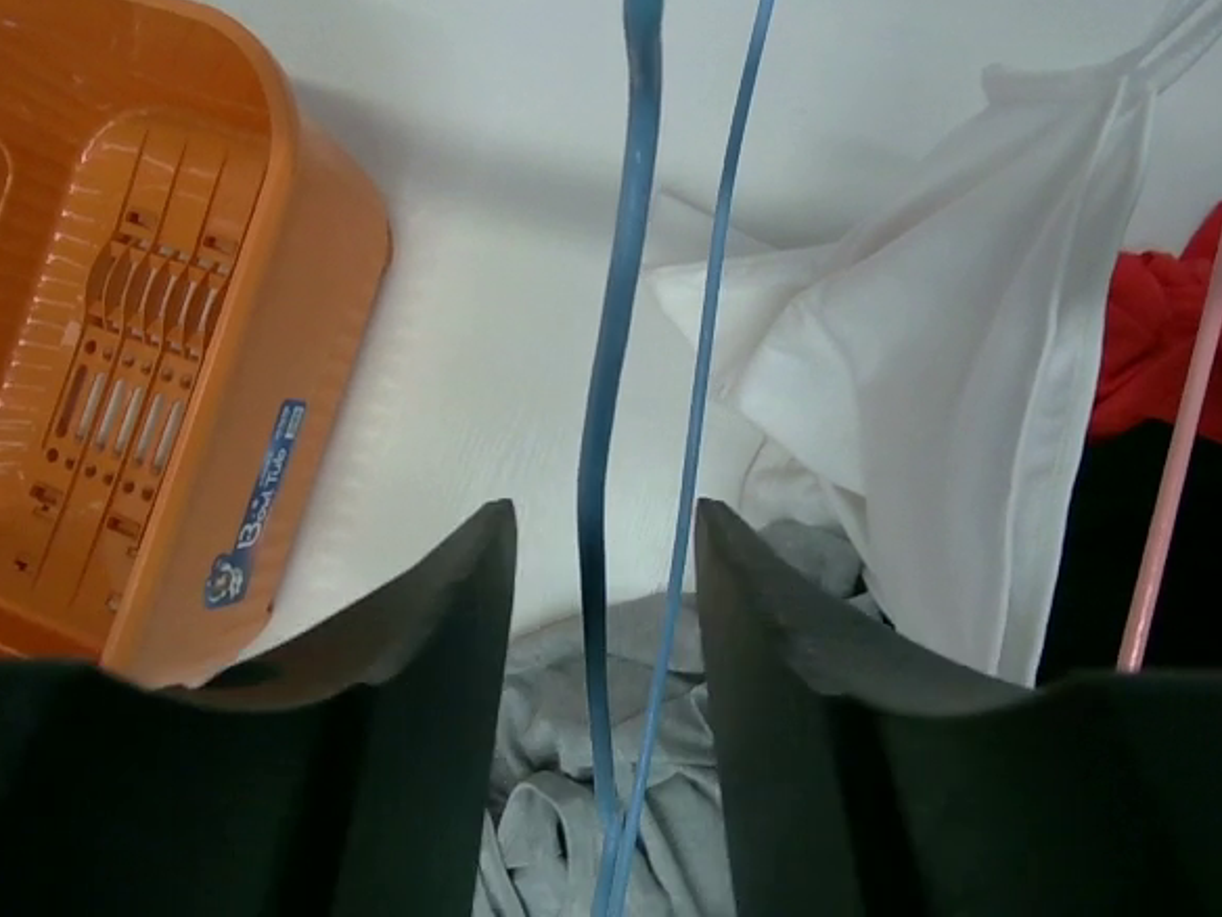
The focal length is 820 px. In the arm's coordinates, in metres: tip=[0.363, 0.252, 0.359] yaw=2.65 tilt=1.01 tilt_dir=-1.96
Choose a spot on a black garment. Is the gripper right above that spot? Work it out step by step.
Black garment: at (1214, 612)
Where the gripper would land: (703, 524)
Error right in the picture ≈ 0.225 m
Error up in the picture ≈ -0.039 m
Picture right, in the arm's axes = (cos(yaw), sin(yaw)) = (cos(2.65), sin(2.65)) = (-0.882, 0.472)
Picture up, in the arm's axes = (-sin(yaw), cos(yaw)) = (-0.472, -0.882)
Move = error right * picture right + error up * picture up = 0.225 * (-0.882, 0.472) + (-0.039) * (-0.472, -0.882) = (-0.180, 0.141) m
Goal = tip + move = (0.363, 0.252) + (-0.180, 0.141) = (0.183, 0.393) m
Length of the move = sqrt((-0.180)^2 + 0.141^2) = 0.229 m
Lined up (within 0.02 m)? 0.229 >= 0.02, so no
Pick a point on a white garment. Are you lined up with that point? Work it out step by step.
White garment: at (915, 356)
Where the gripper would land: (703, 524)
Error right in the picture ≈ 0.100 m
Error up in the picture ≈ 0.072 m
Picture right, in the arm's axes = (cos(yaw), sin(yaw)) = (cos(2.65), sin(2.65)) = (-0.882, 0.472)
Picture up, in the arm's axes = (-sin(yaw), cos(yaw)) = (-0.472, -0.882)
Move = error right * picture right + error up * picture up = 0.100 * (-0.882, 0.472) + 0.072 * (-0.472, -0.882) = (-0.122, -0.016) m
Goal = tip + move = (0.363, 0.252) + (-0.122, -0.016) = (0.241, 0.236) m
Length of the move = sqrt((-0.122)^2 + (-0.016)^2) = 0.123 m
Lined up (within 0.02 m)? 0.123 >= 0.02, so no
